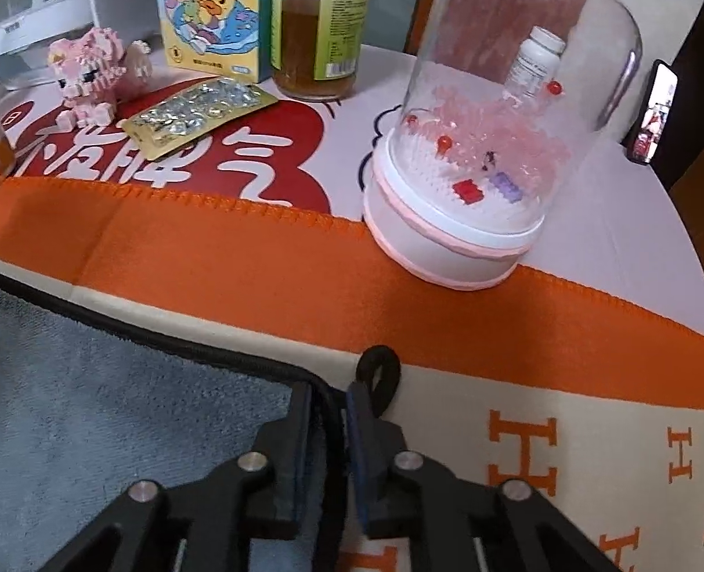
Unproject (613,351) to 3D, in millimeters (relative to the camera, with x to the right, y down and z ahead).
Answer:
(181, 43, 194)

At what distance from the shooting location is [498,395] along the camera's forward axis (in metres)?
0.166

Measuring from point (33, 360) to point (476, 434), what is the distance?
22.5cm

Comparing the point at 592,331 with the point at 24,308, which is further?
the point at 592,331

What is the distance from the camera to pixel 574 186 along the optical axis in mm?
281

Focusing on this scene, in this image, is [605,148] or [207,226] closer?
[207,226]

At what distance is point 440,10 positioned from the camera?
0.375 ft

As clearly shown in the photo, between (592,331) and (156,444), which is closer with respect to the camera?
(156,444)

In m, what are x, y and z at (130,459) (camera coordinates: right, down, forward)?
(-0.090, 0.071, 0.113)

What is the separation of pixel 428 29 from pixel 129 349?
0.650 feet

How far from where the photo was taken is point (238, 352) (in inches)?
6.10

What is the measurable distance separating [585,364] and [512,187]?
0.121 meters

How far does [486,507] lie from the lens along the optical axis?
64mm

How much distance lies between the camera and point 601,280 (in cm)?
22.5

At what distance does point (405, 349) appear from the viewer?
0.171m

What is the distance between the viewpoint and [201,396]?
0.133 metres

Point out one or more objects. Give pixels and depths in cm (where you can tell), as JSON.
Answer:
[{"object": "bottle", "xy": [322, 10], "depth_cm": 19.5}, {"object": "glass dome", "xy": [494, 132]}]

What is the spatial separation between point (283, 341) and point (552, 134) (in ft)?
0.515
